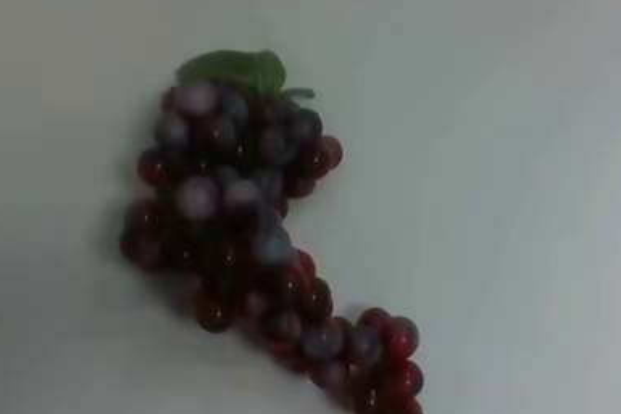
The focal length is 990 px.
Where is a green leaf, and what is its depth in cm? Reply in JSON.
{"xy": [260, 71], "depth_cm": 48.6}
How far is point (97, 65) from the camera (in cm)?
51.6
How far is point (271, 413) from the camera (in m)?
0.458
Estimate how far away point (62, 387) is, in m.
0.455
